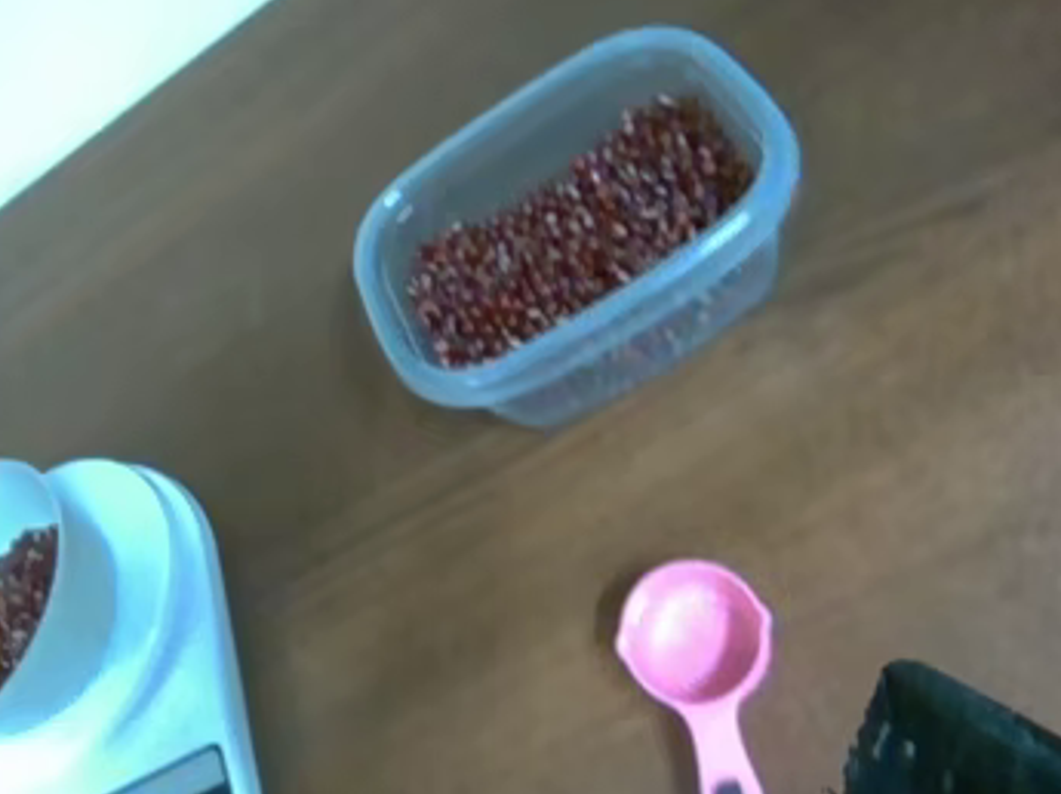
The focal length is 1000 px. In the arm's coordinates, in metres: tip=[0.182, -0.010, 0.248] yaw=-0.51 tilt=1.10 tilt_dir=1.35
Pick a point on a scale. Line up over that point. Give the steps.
Scale: at (106, 740)
Where the gripper would land: below the image
Gap right in the image ≈ -0.266 m
Gap up in the image ≈ 0.066 m
Image right, in the arm's axes = (cos(yaw), sin(yaw)) = (cos(-0.51), sin(-0.51)) = (0.873, -0.488)
Image up, in the arm's axes = (-sin(yaw), cos(yaw)) = (0.488, 0.873)
Move = gap right * image right + gap up * image up = -0.266 * (0.873, -0.488) + 0.066 * (0.488, 0.873) = (-0.200, 0.187) m
Goal = tip + move = (0.182, -0.010) + (-0.200, 0.187) = (-0.018, 0.177) m
Length of the move = sqrt((-0.200)^2 + 0.187^2) = 0.274 m
Lined up already (within 0.02 m)? 0.274 >= 0.02, so no
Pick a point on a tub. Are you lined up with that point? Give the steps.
Tub: at (582, 216)
Where the gripper would land: below the image
Gap right in the image ≈ -0.037 m
Gap up in the image ≈ 0.238 m
Image right, in the arm's axes = (cos(yaw), sin(yaw)) = (cos(-0.51), sin(-0.51)) = (0.873, -0.488)
Image up, in the arm's axes = (-sin(yaw), cos(yaw)) = (0.488, 0.873)
Move = gap right * image right + gap up * image up = -0.037 * (0.873, -0.488) + 0.238 * (0.488, 0.873) = (0.084, 0.226) m
Goal = tip + move = (0.182, -0.010) + (0.084, 0.226) = (0.266, 0.216) m
Length of the move = sqrt(0.084^2 + 0.226^2) = 0.241 m
Lined up (within 0.02 m)? 0.241 >= 0.02, so no
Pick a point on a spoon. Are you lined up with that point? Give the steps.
Spoon: at (705, 678)
Where the gripper would land: below the image
Gap right in the image ≈ -0.025 m
Gap up in the image ≈ 0.063 m
Image right, in the arm's axes = (cos(yaw), sin(yaw)) = (cos(-0.51), sin(-0.51)) = (0.873, -0.488)
Image up, in the arm's axes = (-sin(yaw), cos(yaw)) = (0.488, 0.873)
Move = gap right * image right + gap up * image up = -0.025 * (0.873, -0.488) + 0.063 * (0.488, 0.873) = (0.009, 0.067) m
Goal = tip + move = (0.182, -0.010) + (0.009, 0.067) = (0.191, 0.057) m
Length of the move = sqrt(0.009^2 + 0.067^2) = 0.068 m
Lined up (within 0.02 m)? 0.068 >= 0.02, so no
